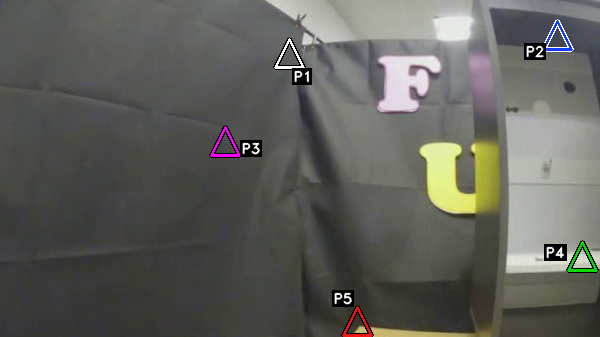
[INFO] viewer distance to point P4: 38.0 cm.
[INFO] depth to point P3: 96.3 cm.
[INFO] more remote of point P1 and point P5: Point P1.
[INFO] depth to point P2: 51.4 cm.
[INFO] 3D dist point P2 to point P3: 98.0 cm.
